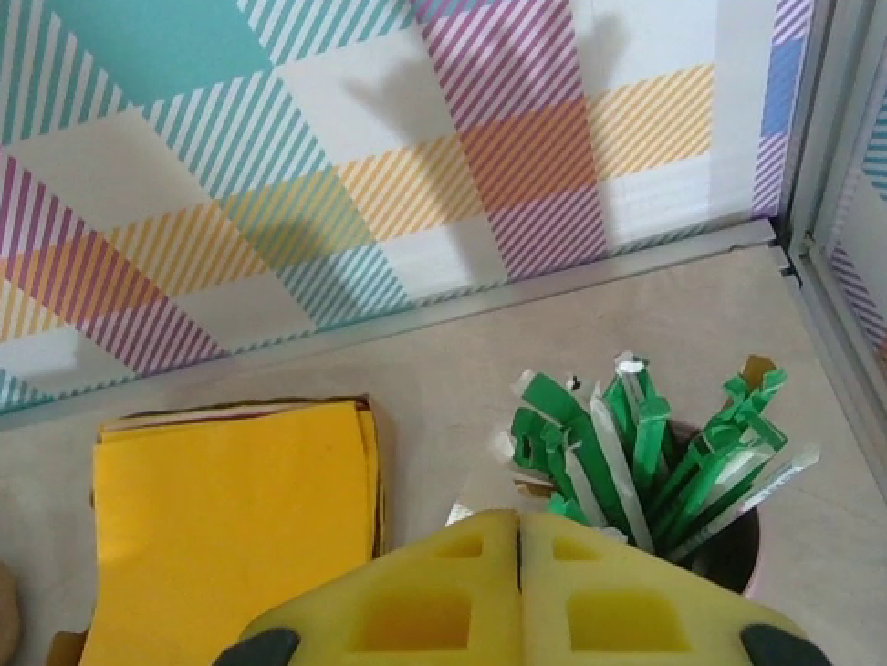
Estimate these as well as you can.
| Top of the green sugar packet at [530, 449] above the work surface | 21 cm |
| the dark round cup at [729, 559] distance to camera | 35 cm |
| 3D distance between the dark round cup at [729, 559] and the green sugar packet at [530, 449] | 12 cm |
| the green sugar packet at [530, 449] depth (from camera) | 31 cm |
